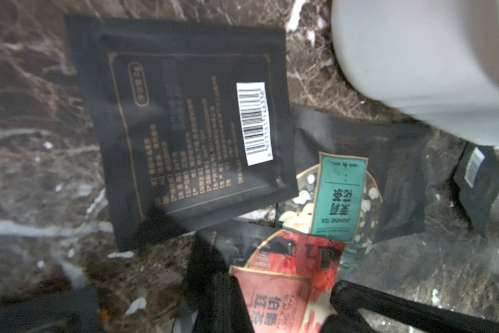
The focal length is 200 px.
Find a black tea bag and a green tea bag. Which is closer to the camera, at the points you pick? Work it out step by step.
Black tea bag: pixel (187, 123), depth ≈ 8.1 cm
Green tea bag: pixel (337, 196), depth ≈ 11.5 cm
Compare the depths: 8.1 < 11.5
Answer: black tea bag
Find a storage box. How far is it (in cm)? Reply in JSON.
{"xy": [423, 61], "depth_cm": 7.9}
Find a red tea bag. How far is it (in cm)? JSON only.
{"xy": [282, 295], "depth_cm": 10.1}
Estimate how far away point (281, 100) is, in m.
0.100
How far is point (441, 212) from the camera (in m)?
0.178
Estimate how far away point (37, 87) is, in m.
0.065
